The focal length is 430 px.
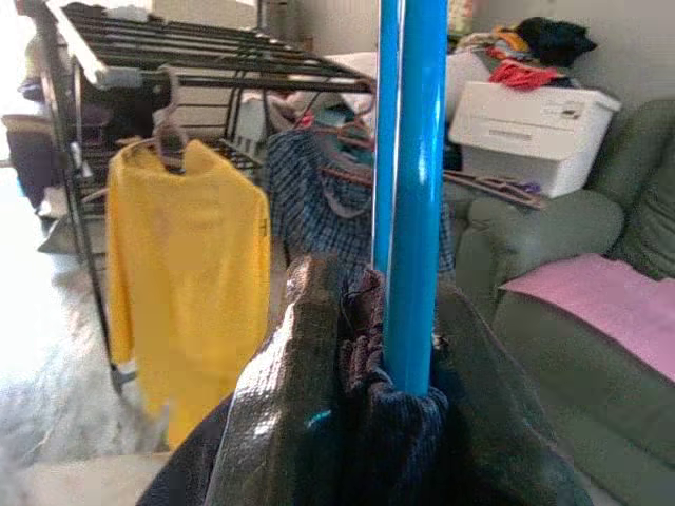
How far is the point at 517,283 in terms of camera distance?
3.307 ft

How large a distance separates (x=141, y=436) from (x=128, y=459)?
5.9cm

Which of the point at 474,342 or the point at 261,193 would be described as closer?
the point at 474,342

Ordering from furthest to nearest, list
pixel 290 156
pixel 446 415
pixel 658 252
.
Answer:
pixel 658 252 > pixel 290 156 > pixel 446 415

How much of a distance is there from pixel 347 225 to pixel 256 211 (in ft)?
1.020

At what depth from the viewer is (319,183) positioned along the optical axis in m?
0.907

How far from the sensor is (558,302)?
927 millimetres

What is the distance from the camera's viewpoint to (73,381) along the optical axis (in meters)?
1.105

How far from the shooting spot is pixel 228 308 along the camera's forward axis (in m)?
0.673

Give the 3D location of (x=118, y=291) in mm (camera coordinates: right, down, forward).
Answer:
(-375, 68, 714)

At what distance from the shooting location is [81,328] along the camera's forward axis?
1.287 m

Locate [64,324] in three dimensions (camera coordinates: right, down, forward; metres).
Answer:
(-0.850, 0.224, 1.297)

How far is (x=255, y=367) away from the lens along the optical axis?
6.6cm

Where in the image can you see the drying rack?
(212, 54)

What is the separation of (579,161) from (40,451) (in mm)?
1537

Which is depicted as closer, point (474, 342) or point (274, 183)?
point (474, 342)

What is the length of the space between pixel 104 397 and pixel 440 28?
125.0 cm

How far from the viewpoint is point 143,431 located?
100.2 centimetres
